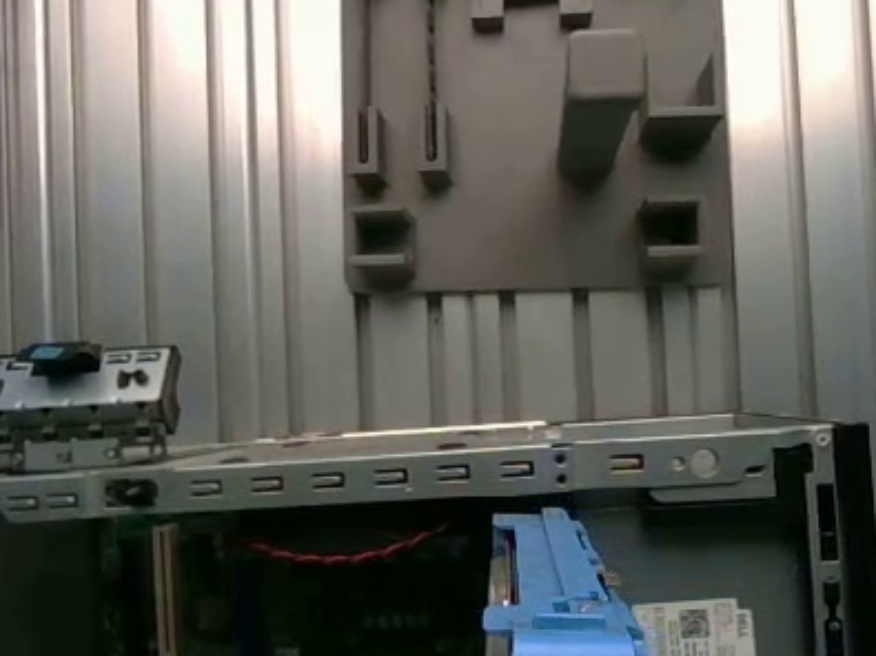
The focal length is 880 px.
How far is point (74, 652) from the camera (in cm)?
43.4
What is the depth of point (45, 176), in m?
0.497
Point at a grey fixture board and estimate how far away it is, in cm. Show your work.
Position in the image: (537, 142)
Edge pixels: (344, 94), (721, 79)
Apparent size = √((721 - 344)² + (94 - 79)²) = 377 px
Real size ≈ 20.1 cm
Distance = focal length · real size / apparent size = 880 · 20.1 / 377 = 46.9 cm
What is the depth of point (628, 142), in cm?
47.1
